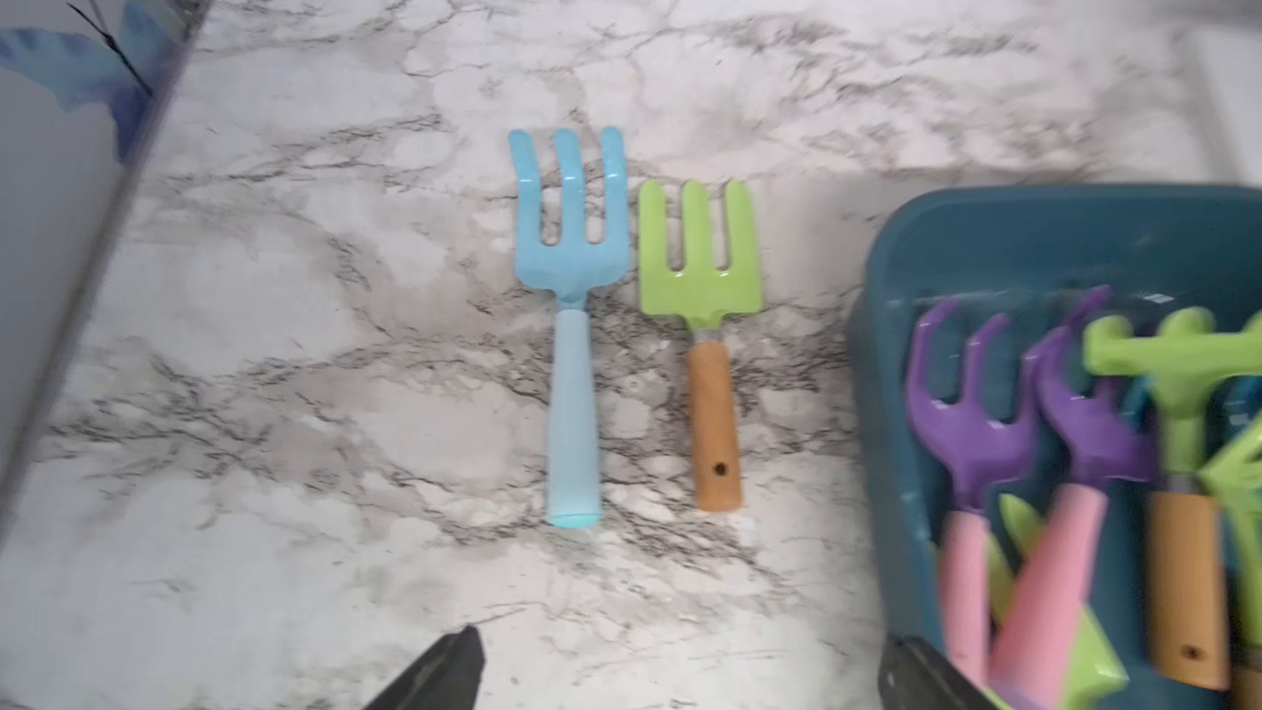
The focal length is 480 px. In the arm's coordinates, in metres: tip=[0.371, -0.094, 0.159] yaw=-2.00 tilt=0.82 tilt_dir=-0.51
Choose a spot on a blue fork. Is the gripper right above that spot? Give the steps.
Blue fork: at (564, 268)
Spot straight below the gripper: (652, 603)
Error right in the picture ~ -0.053 m
Error up in the picture ~ 0.161 m
Picture right, in the arm's axes = (cos(yaw), sin(yaw)) = (cos(-2.00), sin(-2.00)) = (-0.416, -0.909)
Picture up, in the arm's axes = (-sin(yaw), cos(yaw)) = (0.909, -0.416)
Move = error right * picture right + error up * picture up = -0.053 * (-0.416, -0.909) + 0.161 * (0.909, -0.416) = (0.168, -0.019) m
Target = tip + move = (0.371, -0.094) + (0.168, -0.019) = (0.539, -0.113) m
Length of the move = sqrt(0.168**2 + (-0.019)**2) = 0.169 m
Lined up (within 0.02 m)? 0.169 >= 0.02, so no
